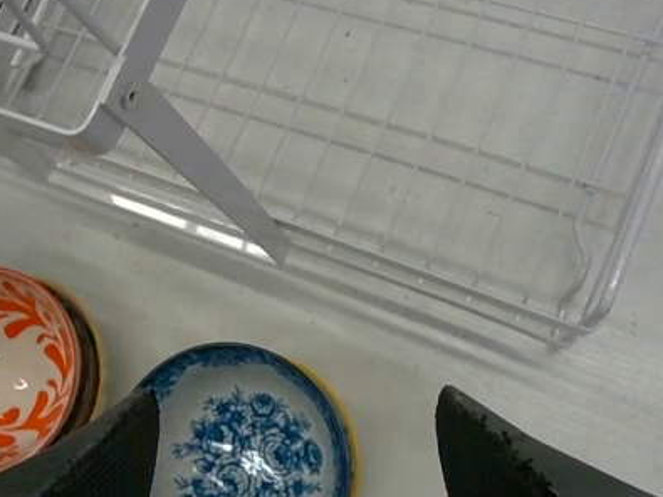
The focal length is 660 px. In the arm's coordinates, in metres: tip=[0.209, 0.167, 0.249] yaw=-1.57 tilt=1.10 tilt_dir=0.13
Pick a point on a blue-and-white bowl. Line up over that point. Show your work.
Blue-and-white bowl: at (254, 464)
Where the gripper would land: (401, 422)
Offset right in the picture: about -0.075 m
Offset up in the picture: about -0.023 m
Picture right, in the arm's axes = (cos(yaw), sin(yaw)) = (cos(-1.57), sin(-1.57)) = (0.001, -1.000)
Picture up, in the arm's axes = (-sin(yaw), cos(yaw)) = (1.000, 0.001)
Move = offset right * picture right + offset up * picture up = -0.075 * (0.001, -1.000) + (-0.023) * (1.000, 0.001) = (-0.023, 0.075) m
Target = tip + move = (0.209, 0.167) + (-0.023, 0.075) = (0.186, 0.242) m
Distance to move = sqrt((-0.023)^2 + 0.075^2) = 0.078 m
Lined up before moving (within 0.02 m)? 0.078 >= 0.02, so no
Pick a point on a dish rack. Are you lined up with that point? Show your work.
Dish rack: at (403, 99)
Where the gripper would land: (401, 422)
Offset right in the picture: about 0.007 m
Offset up in the picture: about 0.199 m
Picture right, in the arm's axes = (cos(yaw), sin(yaw)) = (cos(-1.57), sin(-1.57)) = (0.001, -1.000)
Picture up, in the arm's axes = (-sin(yaw), cos(yaw)) = (1.000, 0.001)
Move = offset right * picture right + offset up * picture up = 0.007 * (0.001, -1.000) + 0.199 * (1.000, 0.001) = (0.199, -0.007) m
Target = tip + move = (0.209, 0.167) + (0.199, -0.007) = (0.408, 0.160) m
Distance to move = sqrt(0.199^2 + (-0.007)^2) = 0.199 m
Lined up (within 0.02 m)? 0.199 >= 0.02, so no
